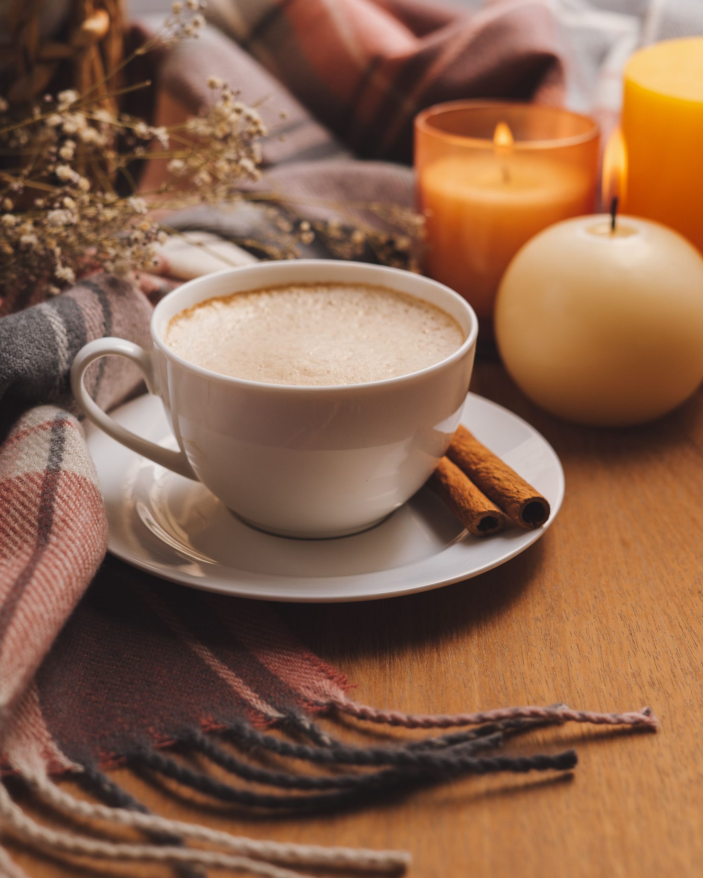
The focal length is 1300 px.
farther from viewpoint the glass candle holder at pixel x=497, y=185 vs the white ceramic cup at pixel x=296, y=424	glass candle holder
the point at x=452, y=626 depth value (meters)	0.391
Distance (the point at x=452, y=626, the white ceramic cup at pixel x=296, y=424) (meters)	0.078
